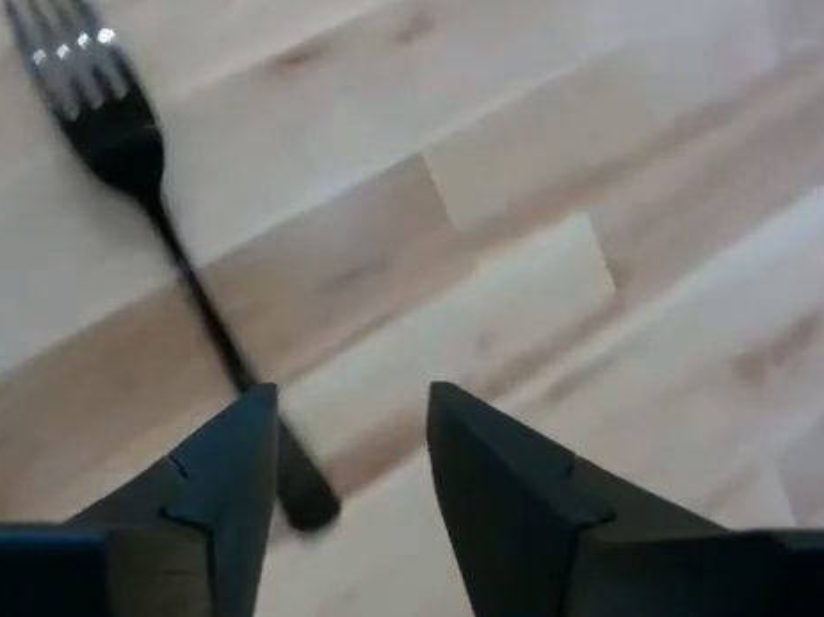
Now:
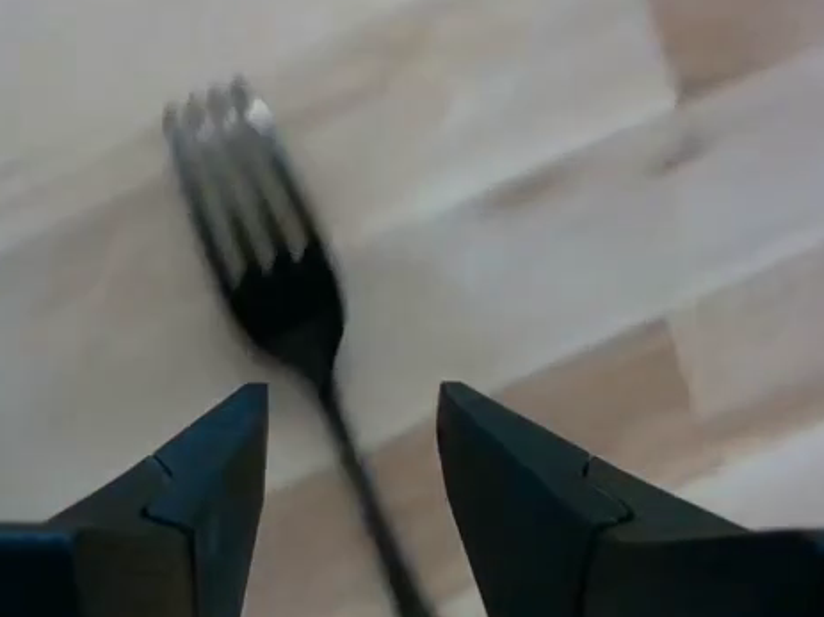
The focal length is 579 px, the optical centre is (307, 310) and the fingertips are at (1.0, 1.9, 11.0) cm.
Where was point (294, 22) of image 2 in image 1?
out of view
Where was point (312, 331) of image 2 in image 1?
[142, 170]
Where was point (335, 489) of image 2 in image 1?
[178, 303]
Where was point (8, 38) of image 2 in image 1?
out of view
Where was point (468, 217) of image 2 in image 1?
[257, 80]
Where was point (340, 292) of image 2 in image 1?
[162, 137]
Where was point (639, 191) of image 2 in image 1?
[385, 58]
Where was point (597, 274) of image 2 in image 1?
[364, 121]
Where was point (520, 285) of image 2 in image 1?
[305, 131]
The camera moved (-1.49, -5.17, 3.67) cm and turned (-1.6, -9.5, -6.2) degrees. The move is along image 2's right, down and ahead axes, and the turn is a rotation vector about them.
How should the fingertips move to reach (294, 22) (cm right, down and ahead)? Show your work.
In image 1: out of view, so can't triangulate
Estimated depth ~ 12.2 cm
Right of the camera = (x - centre x) * depth / focal length = (294 - 307) * 12.2 / 579 = -0.3 cm
Down from the camera = (y - centre y) * depth / focal length = (22 - 310) * 12.2 / 579 = -6.1 cm
Offset = (right, down, depth) - fingertips = (-0.3, -6.1, 12.2) - (1.0, 1.9, 11.0) = (-1.3, -8.0, 1.2) cm
Is that point where the fingertips would close? no
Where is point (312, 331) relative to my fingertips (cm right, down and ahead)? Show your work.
In image 1: (142, 170)
Lens distortion: small
Corrected for the turn = (142, 170) rotated by (1.6, 9.5, 6.2) degrees = (257, 146)
Shift in y = 146 - 331 = -185 px
Pixels from centre = 146 - 310 = -164 px
Depth = (focal length * move down - pixels from centre * move ahead) / shift = (579 * (-5.17) - (-164) * 3.67) / (-185) = (-2993.43 - (-601.88)) / (-185) = -2391.55 / (-185) = 12.9 cm
Right of the camera = (x - centre x) * depth / focal length = (312 - 307) * 12.9 / 579 = 0.1 cm
Down from the camera = (y - centre y) * depth / focal length = (331 - 310) * 12.9 / 579 = 0.5 cm
Offset = (right, down, depth) - fingertips = (0.1, 0.5, 12.9) - (1.0, 1.9, 11.0) = (-0.9, -1.4, 1.9) cm
Is that point where the fingertips would close? no
